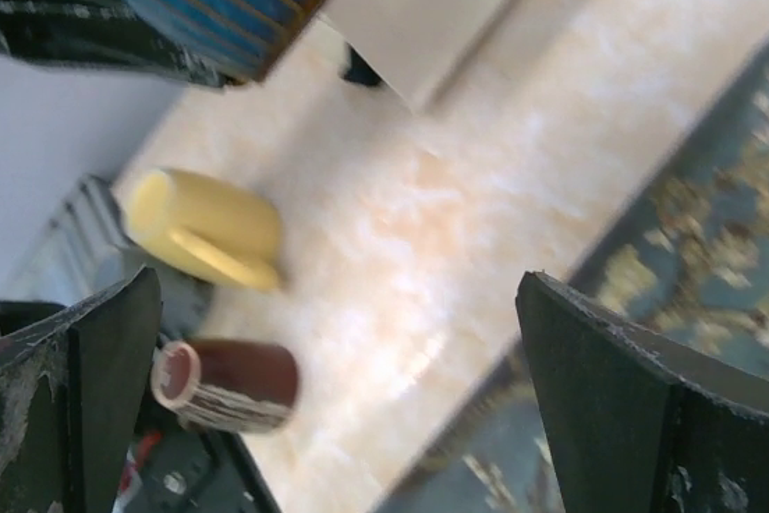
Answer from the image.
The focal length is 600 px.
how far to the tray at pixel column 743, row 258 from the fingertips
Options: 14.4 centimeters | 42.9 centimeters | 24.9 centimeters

24.9 centimeters

